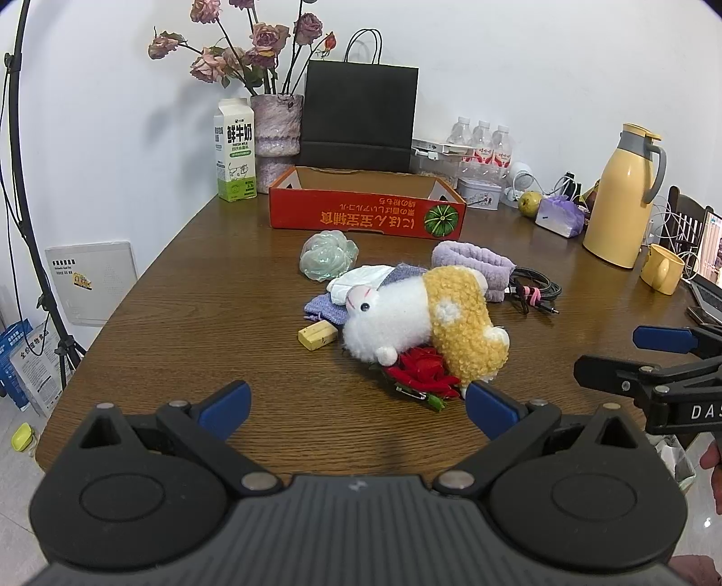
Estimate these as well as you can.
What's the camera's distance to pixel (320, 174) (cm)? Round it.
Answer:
Approx. 71 cm.
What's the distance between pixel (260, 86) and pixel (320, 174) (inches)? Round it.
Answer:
Approx. 10 in.
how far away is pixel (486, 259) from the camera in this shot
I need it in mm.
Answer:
Approx. 383 mm.
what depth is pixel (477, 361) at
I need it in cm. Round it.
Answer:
Approx. 24 cm.
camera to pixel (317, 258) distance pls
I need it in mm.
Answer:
Approx. 387 mm.
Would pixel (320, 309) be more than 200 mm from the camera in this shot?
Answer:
Yes.
